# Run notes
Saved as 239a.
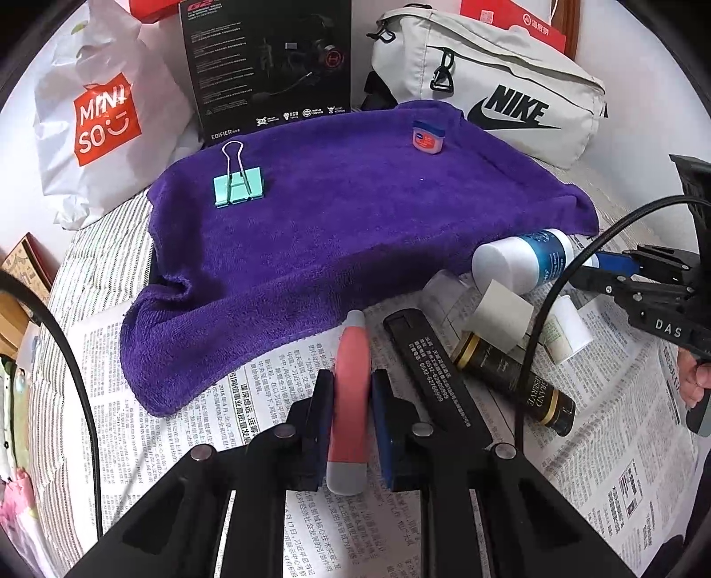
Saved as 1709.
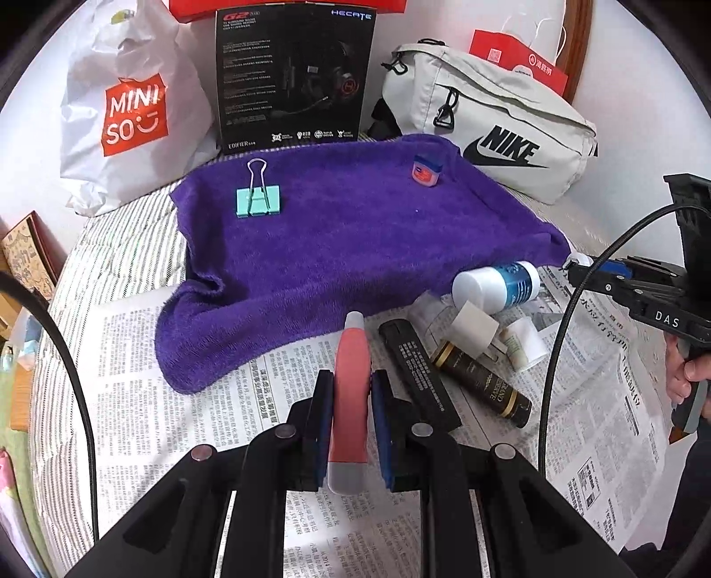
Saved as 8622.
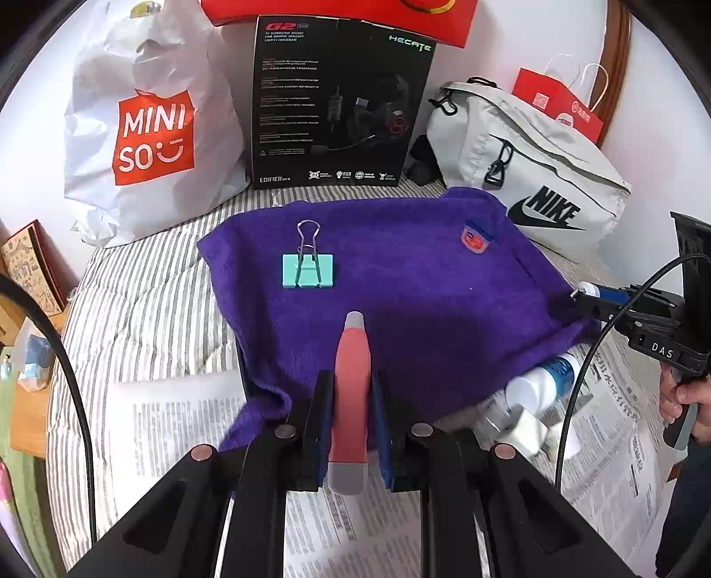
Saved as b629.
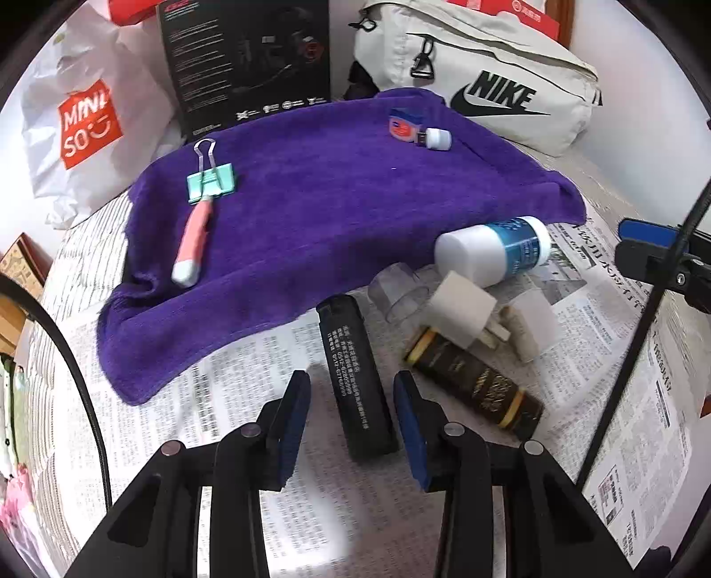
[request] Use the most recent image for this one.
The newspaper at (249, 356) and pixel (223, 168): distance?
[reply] around 16.2 centimeters
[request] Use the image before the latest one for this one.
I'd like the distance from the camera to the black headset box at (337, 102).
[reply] around 25.3 centimeters
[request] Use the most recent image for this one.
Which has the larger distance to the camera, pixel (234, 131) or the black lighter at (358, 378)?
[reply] pixel (234, 131)
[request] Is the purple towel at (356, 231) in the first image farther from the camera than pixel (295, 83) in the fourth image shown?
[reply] no
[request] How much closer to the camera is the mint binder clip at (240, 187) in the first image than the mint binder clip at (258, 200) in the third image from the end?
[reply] 3.5 centimeters
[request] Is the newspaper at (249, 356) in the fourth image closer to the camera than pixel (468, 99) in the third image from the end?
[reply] yes
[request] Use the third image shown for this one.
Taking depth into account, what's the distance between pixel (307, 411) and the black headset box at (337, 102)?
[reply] around 32.1 centimeters
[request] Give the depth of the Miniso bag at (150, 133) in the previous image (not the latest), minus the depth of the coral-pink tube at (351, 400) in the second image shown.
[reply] 4.3 centimeters
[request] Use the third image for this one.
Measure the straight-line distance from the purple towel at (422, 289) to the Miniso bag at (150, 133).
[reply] around 28.9 centimeters
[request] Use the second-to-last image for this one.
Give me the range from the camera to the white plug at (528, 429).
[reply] around 14.7 centimeters
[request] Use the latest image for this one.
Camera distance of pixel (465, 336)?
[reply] around 11.7 centimeters
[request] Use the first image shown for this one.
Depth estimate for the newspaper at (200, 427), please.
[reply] around 11.3 centimeters
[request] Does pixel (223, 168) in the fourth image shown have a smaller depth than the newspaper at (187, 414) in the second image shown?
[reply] no
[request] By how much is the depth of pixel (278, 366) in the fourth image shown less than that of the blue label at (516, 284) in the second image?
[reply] 4.7 centimeters
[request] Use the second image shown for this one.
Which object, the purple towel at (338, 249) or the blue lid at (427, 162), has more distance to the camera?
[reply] the blue lid
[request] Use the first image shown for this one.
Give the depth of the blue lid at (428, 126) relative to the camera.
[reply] around 22.5 centimeters
